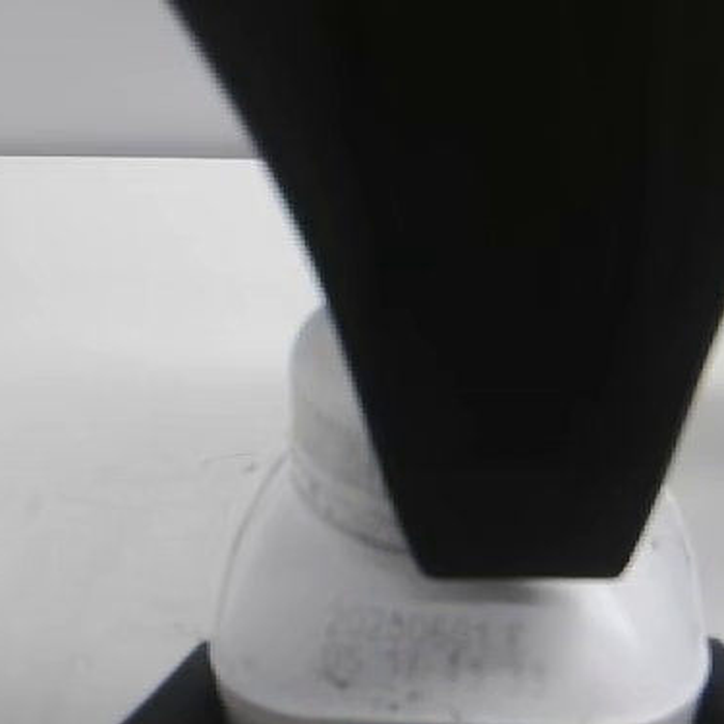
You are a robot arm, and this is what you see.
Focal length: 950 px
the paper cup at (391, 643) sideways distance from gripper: No paper cup visible.
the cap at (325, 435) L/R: Left.
